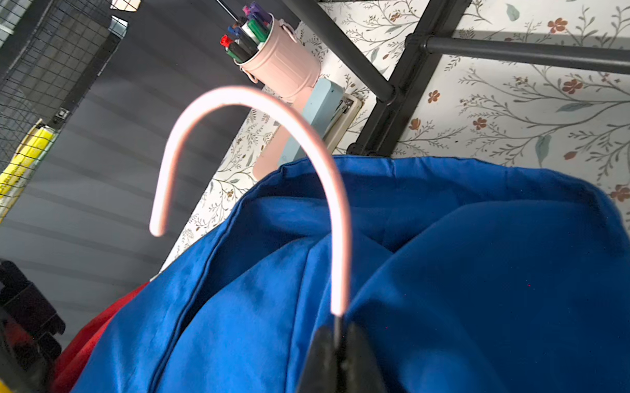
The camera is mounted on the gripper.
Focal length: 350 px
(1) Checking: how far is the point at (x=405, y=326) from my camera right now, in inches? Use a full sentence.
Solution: From the viewpoint of this photo, the point at (x=405, y=326) is 4.1 in away.
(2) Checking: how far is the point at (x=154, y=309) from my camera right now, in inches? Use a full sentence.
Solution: From the viewpoint of this photo, the point at (x=154, y=309) is 7.5 in away.
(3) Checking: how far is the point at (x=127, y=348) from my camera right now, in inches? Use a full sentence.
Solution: From the viewpoint of this photo, the point at (x=127, y=348) is 7.3 in away.
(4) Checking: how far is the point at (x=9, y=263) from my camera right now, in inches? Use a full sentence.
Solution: From the viewpoint of this photo, the point at (x=9, y=263) is 9.5 in away.
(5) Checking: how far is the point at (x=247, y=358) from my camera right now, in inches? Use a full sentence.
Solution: From the viewpoint of this photo, the point at (x=247, y=358) is 6.0 in away.
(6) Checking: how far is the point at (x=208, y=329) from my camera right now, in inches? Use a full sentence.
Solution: From the viewpoint of this photo, the point at (x=208, y=329) is 6.6 in away.
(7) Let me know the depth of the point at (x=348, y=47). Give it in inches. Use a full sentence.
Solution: The point at (x=348, y=47) sits 13.7 in from the camera.
